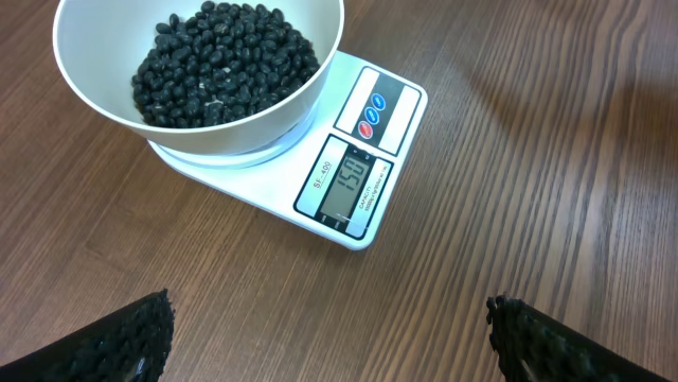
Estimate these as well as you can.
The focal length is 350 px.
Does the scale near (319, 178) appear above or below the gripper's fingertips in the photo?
Above
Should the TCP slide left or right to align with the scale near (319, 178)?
Left
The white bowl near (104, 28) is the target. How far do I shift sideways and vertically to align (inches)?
Left: 6.2in; up: 2.8in
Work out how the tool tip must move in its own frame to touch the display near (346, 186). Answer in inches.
Right: 0.2in; down: 1.5in; forward: 6.4in
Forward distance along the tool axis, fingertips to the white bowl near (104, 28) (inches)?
Approximately 7.1in
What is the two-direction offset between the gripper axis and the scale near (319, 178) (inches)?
Left: 0.6in; down: 1.3in
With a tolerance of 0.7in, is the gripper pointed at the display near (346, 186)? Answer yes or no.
No
